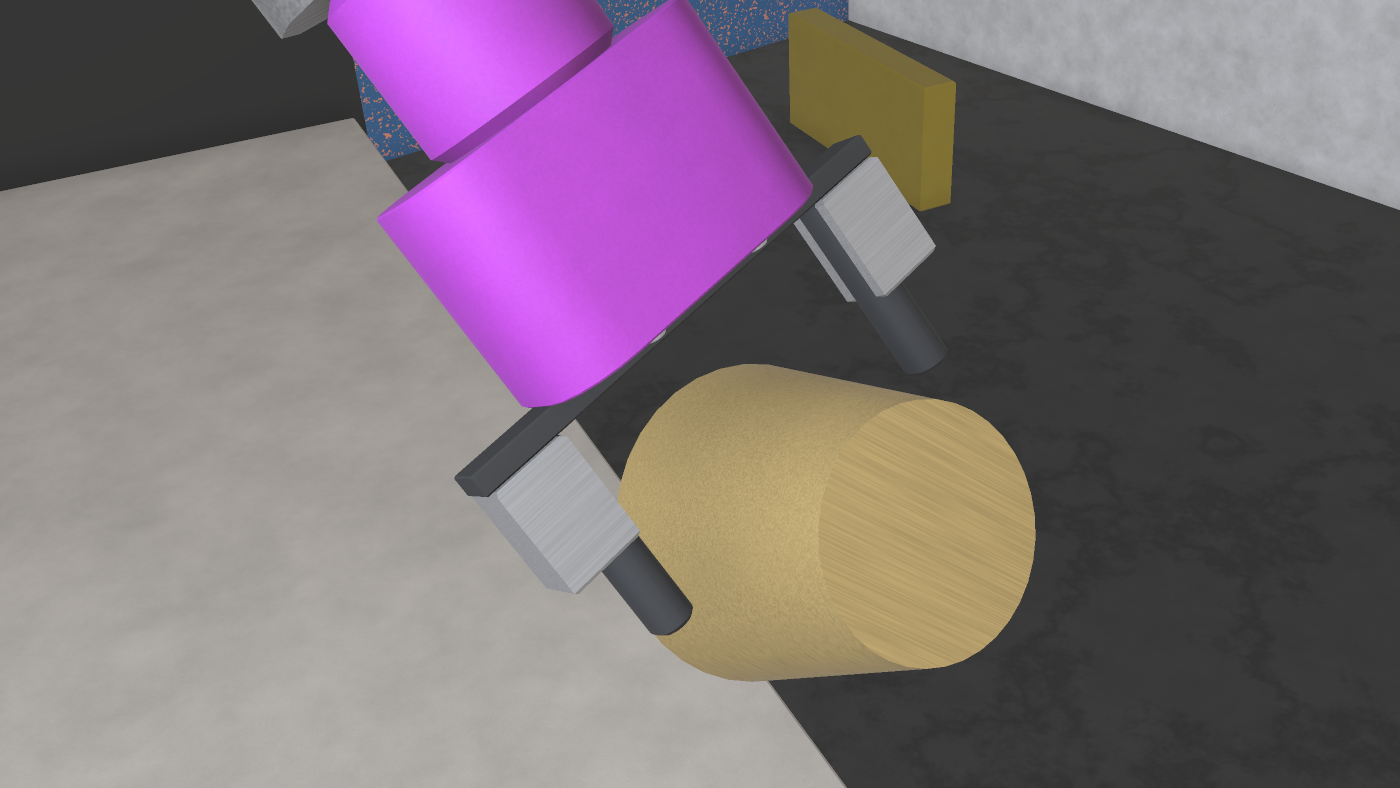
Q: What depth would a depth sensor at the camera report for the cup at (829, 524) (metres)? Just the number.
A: 0.31
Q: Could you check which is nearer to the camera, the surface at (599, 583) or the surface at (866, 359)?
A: surface at (599, 583)
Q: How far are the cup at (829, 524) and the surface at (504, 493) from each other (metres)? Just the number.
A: 0.07
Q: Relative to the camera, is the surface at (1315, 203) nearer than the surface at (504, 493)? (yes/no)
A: No.
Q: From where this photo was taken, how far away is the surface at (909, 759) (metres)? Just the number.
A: 1.71
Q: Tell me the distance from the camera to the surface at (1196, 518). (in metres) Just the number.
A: 2.07
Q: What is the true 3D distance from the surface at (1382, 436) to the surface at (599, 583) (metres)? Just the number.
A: 1.77
